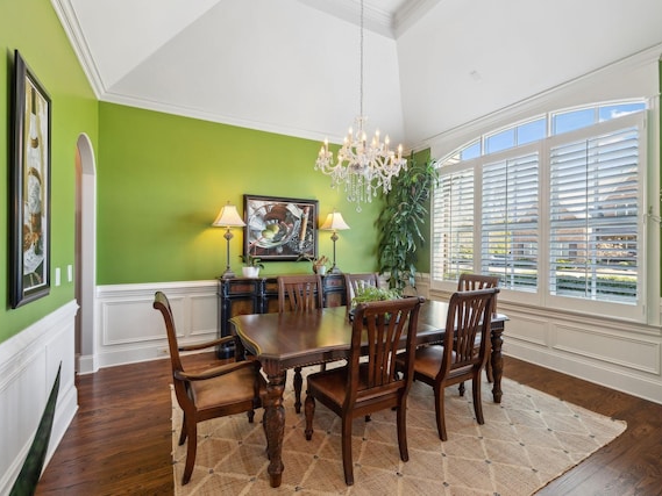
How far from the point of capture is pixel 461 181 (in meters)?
4.72

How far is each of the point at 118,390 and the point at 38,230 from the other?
70.7 inches

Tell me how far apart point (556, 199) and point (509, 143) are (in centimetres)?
101

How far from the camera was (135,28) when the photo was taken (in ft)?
9.99

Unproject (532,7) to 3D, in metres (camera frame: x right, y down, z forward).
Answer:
(1.87, -2.23, 3.08)

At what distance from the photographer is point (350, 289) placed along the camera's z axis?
3290 millimetres

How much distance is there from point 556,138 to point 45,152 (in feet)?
14.8

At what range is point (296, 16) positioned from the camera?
3658mm

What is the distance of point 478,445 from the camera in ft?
7.41

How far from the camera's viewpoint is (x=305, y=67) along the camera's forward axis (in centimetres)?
419

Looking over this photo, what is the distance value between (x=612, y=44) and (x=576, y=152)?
3.17ft

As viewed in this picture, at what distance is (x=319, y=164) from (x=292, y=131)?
204 cm

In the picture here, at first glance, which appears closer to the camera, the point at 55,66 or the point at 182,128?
the point at 55,66

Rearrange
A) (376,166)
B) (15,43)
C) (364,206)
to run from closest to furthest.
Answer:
(15,43), (376,166), (364,206)

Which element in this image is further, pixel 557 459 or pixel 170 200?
pixel 170 200

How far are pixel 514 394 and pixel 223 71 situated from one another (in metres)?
4.57

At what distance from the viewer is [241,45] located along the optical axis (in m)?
3.79

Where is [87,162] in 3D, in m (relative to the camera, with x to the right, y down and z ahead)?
(-2.52, -0.90, 3.63)

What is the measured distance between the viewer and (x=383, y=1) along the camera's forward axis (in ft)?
12.1

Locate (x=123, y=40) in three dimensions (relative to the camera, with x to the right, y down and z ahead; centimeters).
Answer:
(-185, -186, 310)

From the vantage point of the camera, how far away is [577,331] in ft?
11.2

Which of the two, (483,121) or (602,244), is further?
(483,121)

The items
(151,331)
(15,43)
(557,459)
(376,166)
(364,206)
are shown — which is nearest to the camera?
(15,43)
